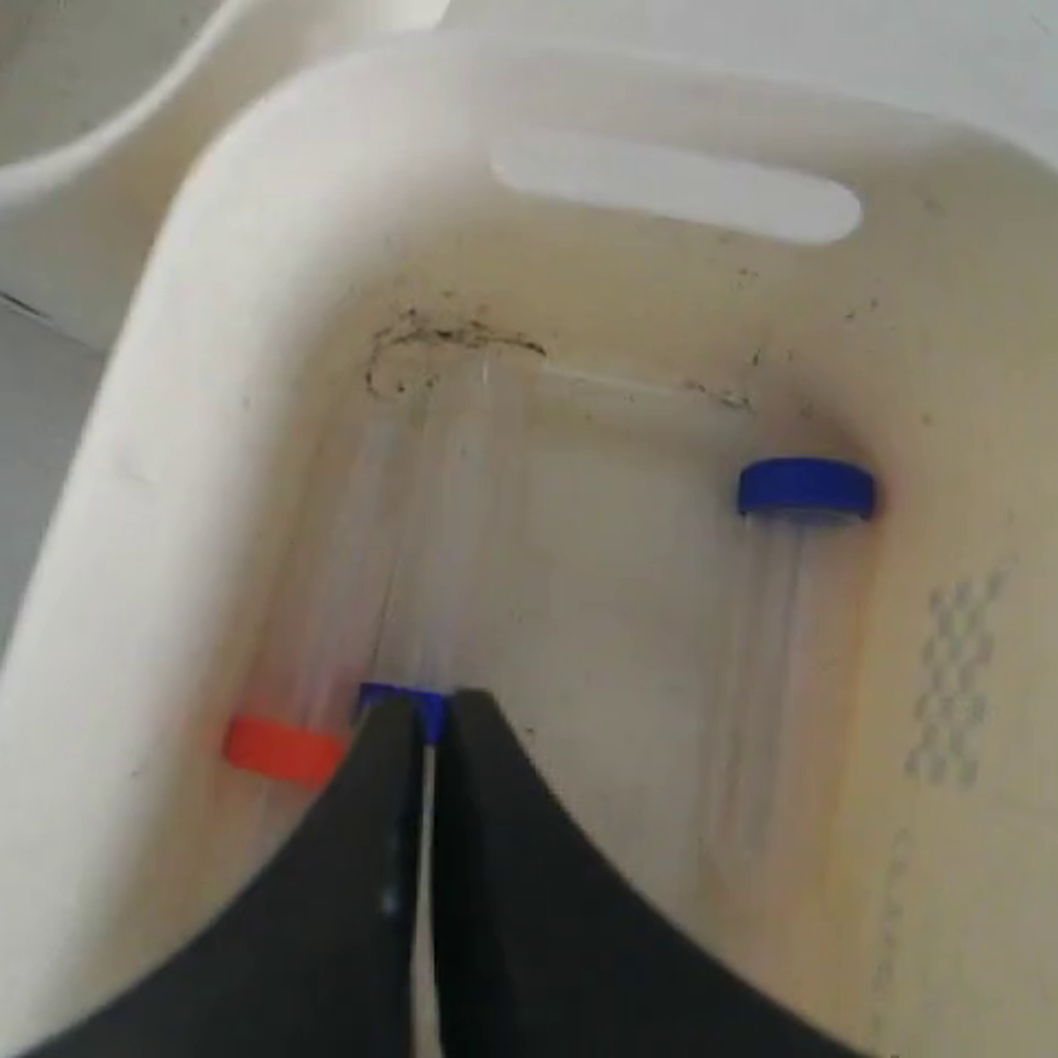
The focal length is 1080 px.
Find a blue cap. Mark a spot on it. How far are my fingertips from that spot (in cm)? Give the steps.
Where the fingertips would meet: pixel (433, 772), depth ~ 12.0 cm
Blue cap: pixel (790, 483), depth ~ 30.0 cm
Forward = object depth - fingertip depth = 30.0 - 12.0 = 18.0 cm
Right of the fingertips ~ 9.7 cm
Down from the fingertips ~ -3.2 cm
Distance = sqrt(forward**2 + right**2 + down**2) = sqrt(18.0**2 + 9.7**2 + (-3.2)**2) = 20.7 cm
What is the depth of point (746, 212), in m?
0.238
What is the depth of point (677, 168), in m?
0.231
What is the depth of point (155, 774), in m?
0.262
